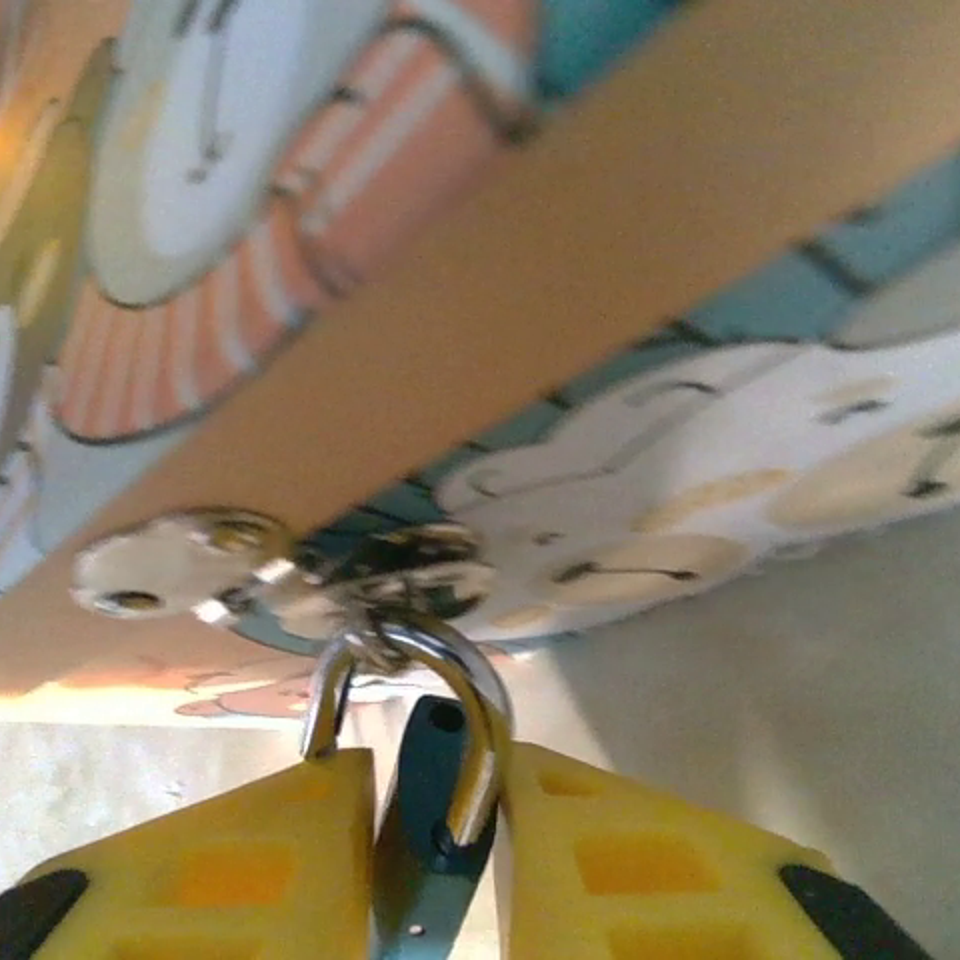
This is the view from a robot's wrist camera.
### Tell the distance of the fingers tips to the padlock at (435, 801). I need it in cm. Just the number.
1.1

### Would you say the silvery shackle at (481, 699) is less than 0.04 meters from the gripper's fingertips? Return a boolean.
True

